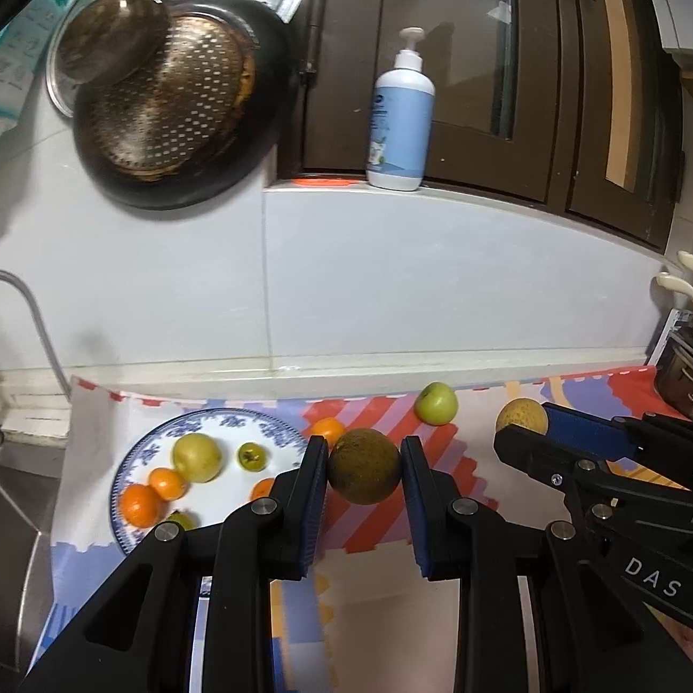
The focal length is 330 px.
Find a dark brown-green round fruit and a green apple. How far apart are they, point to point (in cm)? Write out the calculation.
Dark brown-green round fruit: at (364, 465), depth ≈ 10.9 cm
Green apple: at (437, 404), depth ≈ 35.5 cm
Offset across the image ≈ 8.3 cm
Depth offset = 35.5 - 10.9 = 24.6 cm
Straight-line distance = √(offset across the image² + depth offset²) = √(8.3² + 24.6²) = 26.0 cm
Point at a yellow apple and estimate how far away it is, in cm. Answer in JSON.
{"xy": [197, 457], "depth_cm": 26.2}
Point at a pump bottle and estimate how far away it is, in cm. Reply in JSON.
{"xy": [403, 112], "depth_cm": 24.4}
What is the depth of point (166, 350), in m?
0.334
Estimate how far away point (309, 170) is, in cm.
31.9
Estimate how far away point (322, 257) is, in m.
0.313
